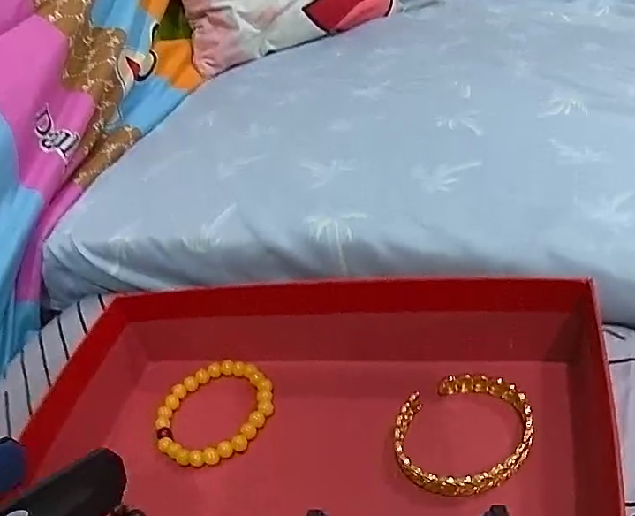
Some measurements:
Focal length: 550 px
For this photo, is point (311, 80) or point (110, 447) closer to the camera? point (110, 447)
Is point (487, 272) set back farther from the camera than point (12, 49)? no
Does point (309, 319) lie farther from the camera than point (115, 504)? yes
Using depth, how far is point (487, 272) from point (311, 80), in cm? Number only. 40.2
